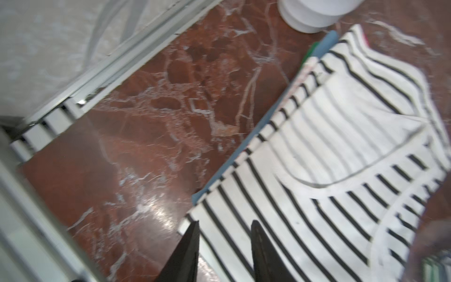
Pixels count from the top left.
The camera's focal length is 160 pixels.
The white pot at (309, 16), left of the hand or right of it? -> Right.
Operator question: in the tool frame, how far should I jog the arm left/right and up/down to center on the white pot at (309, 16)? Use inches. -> 4.3 in to the right, 5.1 in up.
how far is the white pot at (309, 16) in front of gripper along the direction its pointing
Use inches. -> 7.3 in.
